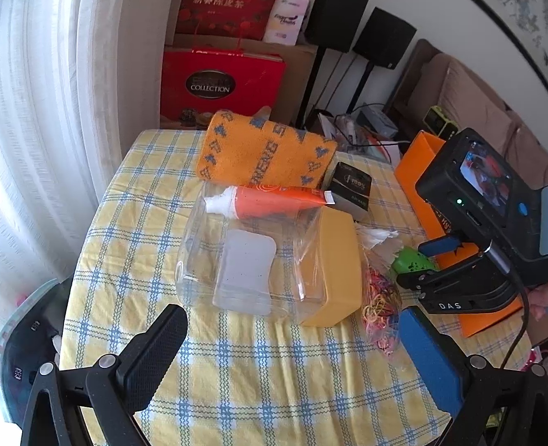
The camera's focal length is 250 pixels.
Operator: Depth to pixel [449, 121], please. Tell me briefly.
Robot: 650mm, roughly.
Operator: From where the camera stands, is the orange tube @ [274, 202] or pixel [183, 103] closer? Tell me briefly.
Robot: The orange tube @ [274, 202], it seems.
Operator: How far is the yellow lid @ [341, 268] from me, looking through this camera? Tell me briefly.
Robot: Looks like 167mm.
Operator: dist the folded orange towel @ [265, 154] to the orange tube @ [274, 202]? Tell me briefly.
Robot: About 58mm.
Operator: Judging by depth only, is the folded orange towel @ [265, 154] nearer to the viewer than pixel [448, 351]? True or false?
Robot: False.
